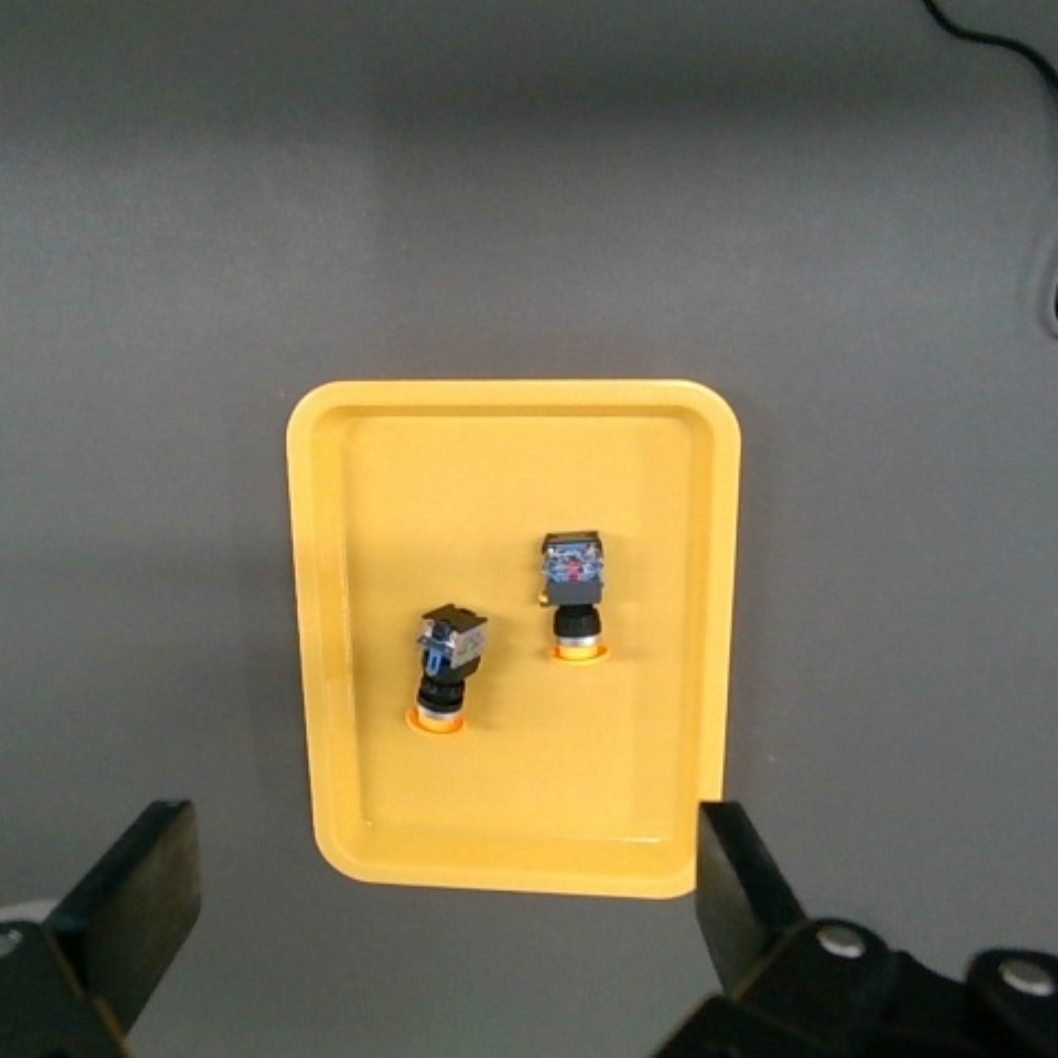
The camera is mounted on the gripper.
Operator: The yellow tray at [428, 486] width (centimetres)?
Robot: The yellow tray at [428, 486]: about 26.2 centimetres.
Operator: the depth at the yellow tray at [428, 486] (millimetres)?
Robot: It's 536 millimetres away.
